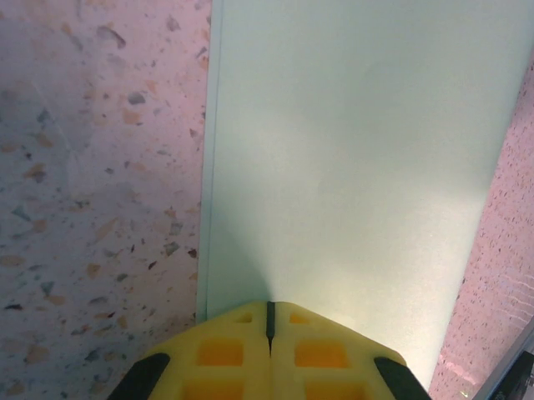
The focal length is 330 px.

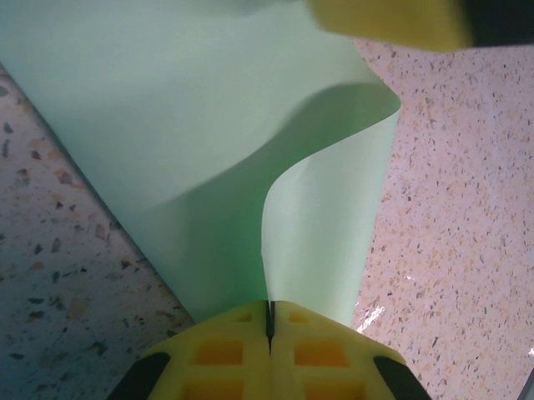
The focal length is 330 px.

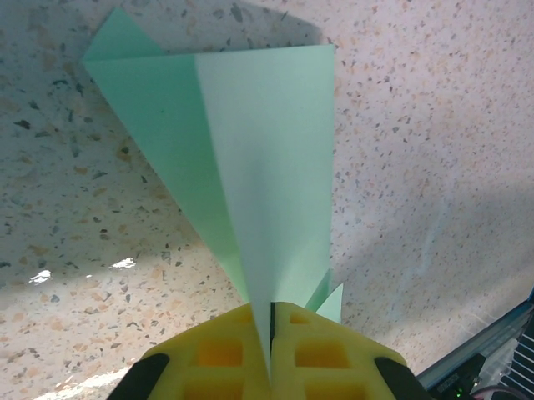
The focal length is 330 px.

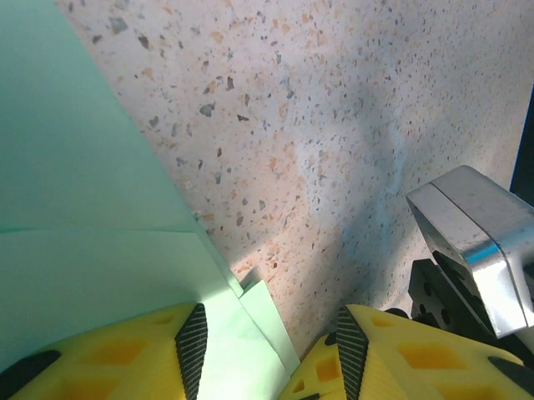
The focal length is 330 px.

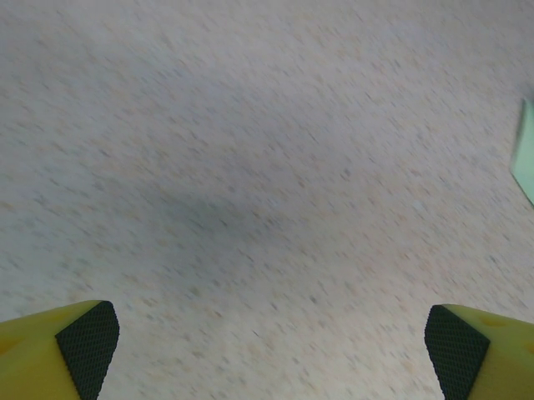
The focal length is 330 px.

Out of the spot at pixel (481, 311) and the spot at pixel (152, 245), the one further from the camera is the spot at pixel (152, 245).
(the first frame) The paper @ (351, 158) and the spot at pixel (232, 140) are four centimetres apart.
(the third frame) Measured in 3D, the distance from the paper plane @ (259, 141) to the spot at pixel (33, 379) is ten centimetres.
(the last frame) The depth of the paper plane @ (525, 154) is thirty-one centimetres.
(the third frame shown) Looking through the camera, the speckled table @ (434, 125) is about eighteen centimetres away.
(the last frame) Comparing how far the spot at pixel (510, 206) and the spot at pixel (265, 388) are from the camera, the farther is the spot at pixel (510, 206).
